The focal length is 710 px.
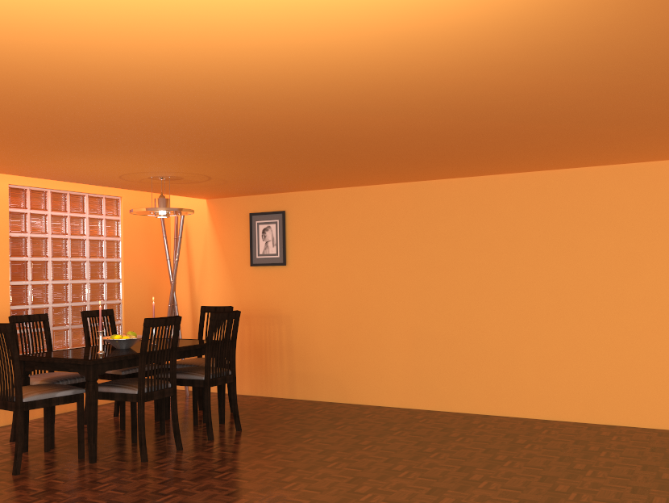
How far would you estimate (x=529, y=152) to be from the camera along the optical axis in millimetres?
4150

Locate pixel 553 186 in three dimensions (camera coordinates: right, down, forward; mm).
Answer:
(1501, -447, 4901)

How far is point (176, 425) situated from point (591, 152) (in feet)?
9.61

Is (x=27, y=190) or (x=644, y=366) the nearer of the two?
(x=644, y=366)

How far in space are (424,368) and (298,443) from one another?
137 centimetres

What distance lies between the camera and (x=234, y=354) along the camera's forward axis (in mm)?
4753

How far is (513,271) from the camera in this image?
503 cm

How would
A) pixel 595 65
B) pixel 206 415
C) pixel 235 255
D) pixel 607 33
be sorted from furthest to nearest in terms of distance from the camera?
pixel 235 255 > pixel 206 415 > pixel 595 65 > pixel 607 33

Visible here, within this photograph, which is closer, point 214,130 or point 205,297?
point 214,130

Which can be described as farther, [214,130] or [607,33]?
[214,130]

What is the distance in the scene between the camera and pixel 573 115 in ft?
10.5

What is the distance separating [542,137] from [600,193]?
1.27 meters

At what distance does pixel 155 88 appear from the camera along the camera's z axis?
8.56 ft

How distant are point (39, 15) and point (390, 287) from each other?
3.91 m

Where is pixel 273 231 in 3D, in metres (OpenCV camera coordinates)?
(-0.51, -0.17, 6.02)

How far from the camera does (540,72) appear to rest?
2480 millimetres

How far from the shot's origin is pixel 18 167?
4.39 m

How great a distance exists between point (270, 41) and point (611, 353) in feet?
11.5

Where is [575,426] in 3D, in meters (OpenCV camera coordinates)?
(1.58, 1.15, 4.66)

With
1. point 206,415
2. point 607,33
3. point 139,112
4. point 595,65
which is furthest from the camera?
point 206,415

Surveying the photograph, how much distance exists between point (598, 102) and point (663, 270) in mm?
2042

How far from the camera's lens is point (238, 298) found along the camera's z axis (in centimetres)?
621

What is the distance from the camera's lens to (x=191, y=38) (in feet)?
6.79
